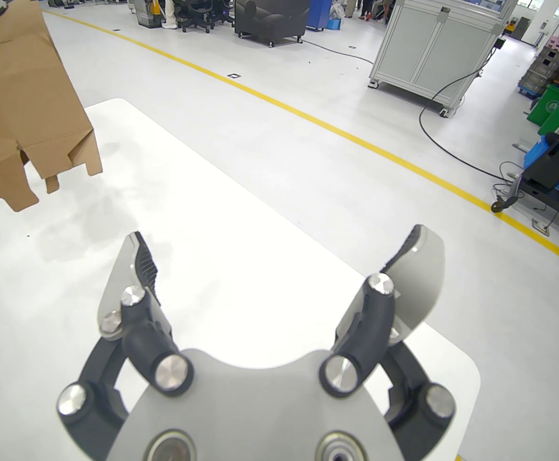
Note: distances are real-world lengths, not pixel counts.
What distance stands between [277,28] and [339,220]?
254.7 centimetres

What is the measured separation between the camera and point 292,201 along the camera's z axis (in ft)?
4.220

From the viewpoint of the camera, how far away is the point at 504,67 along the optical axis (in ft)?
12.116

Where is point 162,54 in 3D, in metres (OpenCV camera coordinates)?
(-1.178, -1.765, 2.019)

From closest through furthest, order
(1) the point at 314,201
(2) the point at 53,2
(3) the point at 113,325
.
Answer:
1. (3) the point at 113,325
2. (1) the point at 314,201
3. (2) the point at 53,2

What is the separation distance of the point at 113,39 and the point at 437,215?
3.350m

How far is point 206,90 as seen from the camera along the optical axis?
1813 millimetres

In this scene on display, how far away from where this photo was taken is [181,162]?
47.4cm

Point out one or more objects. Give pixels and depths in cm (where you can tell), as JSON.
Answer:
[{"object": "metal cabinet", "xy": [430, 48], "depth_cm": 198.8}, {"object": "carton", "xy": [25, 105]}]

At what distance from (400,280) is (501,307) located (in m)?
1.481

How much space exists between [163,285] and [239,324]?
12.5 cm

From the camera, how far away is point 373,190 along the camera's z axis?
1.442 metres

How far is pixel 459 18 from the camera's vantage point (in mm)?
1743

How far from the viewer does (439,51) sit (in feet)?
6.476

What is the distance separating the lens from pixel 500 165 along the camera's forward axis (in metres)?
1.863

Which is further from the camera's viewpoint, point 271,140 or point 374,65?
point 374,65

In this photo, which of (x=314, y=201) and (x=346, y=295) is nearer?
(x=346, y=295)

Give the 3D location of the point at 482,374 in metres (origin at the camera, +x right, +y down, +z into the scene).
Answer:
(0.817, 0.581, 0.888)
